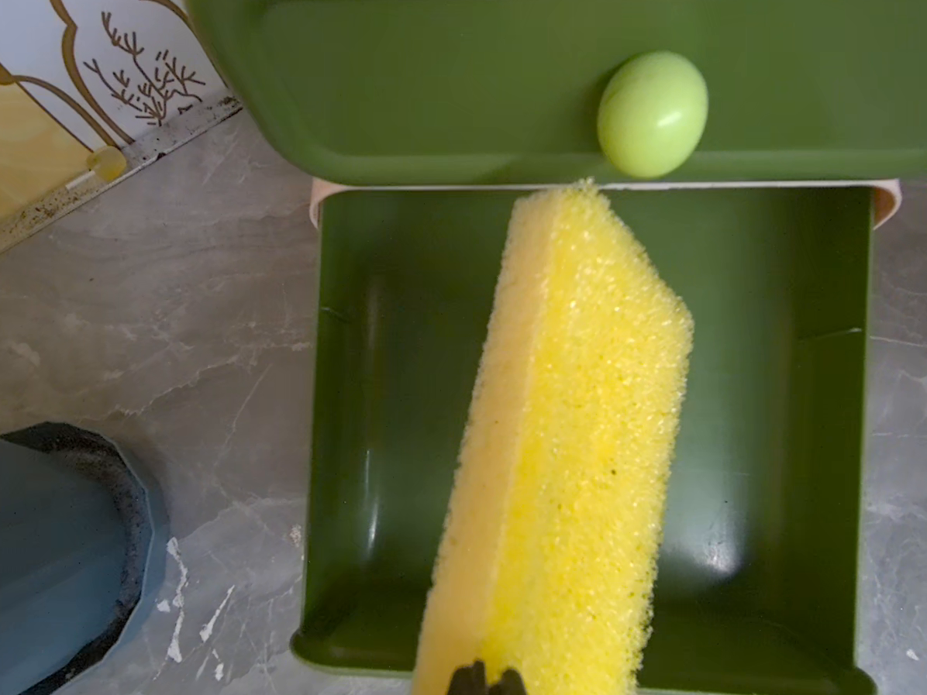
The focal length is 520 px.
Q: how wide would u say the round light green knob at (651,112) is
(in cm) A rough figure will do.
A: 2
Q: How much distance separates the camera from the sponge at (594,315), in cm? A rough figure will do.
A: 12
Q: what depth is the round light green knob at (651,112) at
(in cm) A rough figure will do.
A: 11
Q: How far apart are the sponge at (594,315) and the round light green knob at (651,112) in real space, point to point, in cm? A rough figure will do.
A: 4
